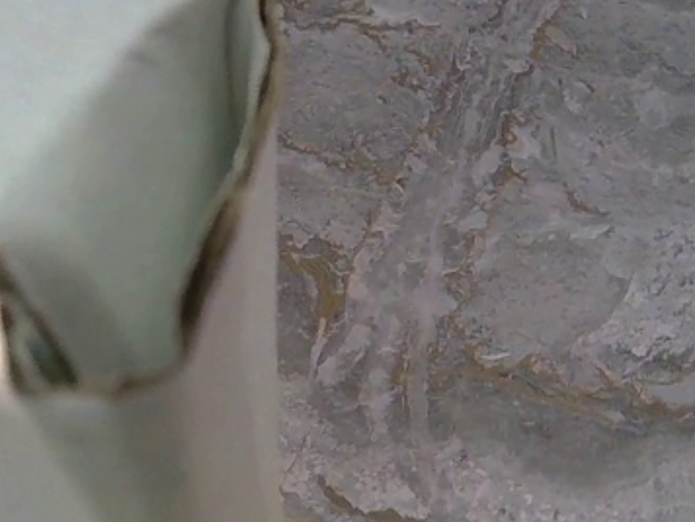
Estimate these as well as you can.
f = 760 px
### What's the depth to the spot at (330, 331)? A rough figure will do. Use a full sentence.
The spot at (330, 331) sits 280 millimetres from the camera.

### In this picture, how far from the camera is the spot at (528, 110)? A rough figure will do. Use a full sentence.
Seen from the camera, the spot at (528, 110) lies at a depth of 300 millimetres.

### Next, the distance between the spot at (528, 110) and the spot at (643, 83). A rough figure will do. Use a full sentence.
Taking depth into account, the spot at (528, 110) and the spot at (643, 83) are 46 millimetres apart.

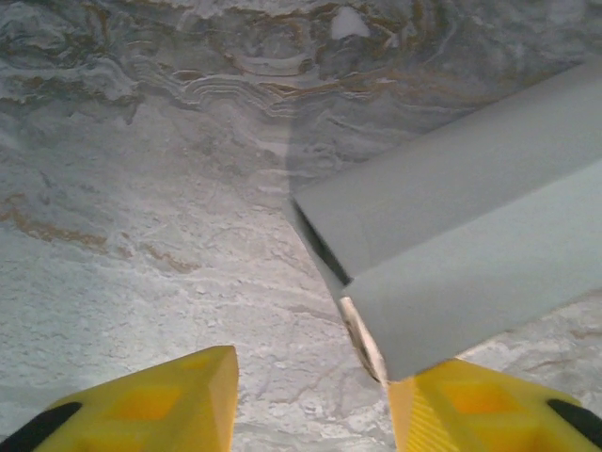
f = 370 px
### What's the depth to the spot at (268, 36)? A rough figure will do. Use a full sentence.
The spot at (268, 36) sits 205 millimetres from the camera.

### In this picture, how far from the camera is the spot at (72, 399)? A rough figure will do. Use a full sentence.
Seen from the camera, the spot at (72, 399) lies at a depth of 66 millimetres.

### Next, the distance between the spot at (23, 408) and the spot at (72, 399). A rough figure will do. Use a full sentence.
Taking depth into account, the spot at (23, 408) and the spot at (72, 399) are 208 millimetres apart.

